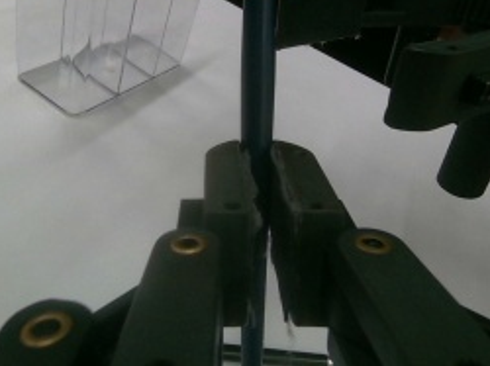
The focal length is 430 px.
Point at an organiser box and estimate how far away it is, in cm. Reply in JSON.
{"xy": [106, 8], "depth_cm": 24.8}
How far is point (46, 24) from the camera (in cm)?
25.6
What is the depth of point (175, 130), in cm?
30.5
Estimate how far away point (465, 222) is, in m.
0.33
